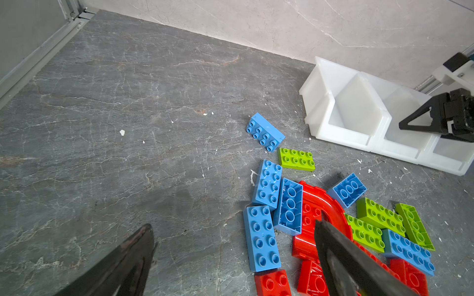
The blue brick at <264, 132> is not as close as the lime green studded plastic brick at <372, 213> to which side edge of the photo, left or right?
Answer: right
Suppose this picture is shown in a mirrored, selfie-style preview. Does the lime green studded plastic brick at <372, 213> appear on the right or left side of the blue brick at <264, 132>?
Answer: left
